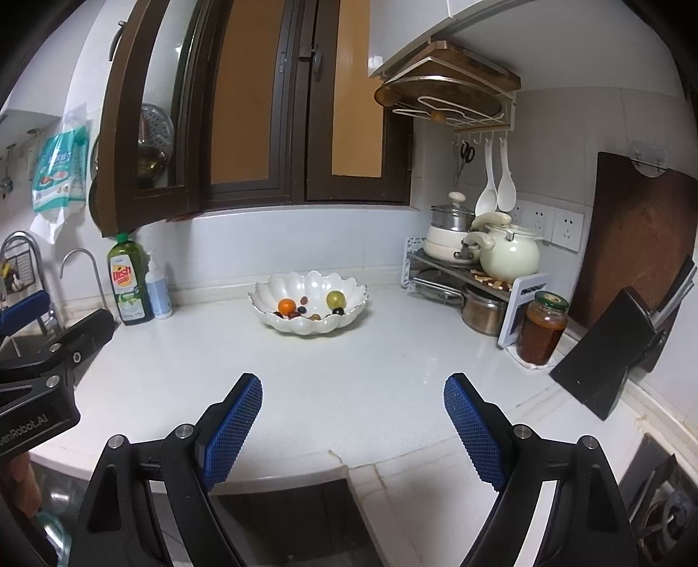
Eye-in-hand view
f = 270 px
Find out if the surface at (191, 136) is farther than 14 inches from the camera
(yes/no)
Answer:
Yes
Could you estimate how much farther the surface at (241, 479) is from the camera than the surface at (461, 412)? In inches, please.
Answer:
6.4 inches
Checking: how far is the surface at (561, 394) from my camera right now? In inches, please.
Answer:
15.3 inches
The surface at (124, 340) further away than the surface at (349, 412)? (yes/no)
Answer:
Yes
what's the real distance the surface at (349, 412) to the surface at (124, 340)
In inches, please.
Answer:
22.8 inches
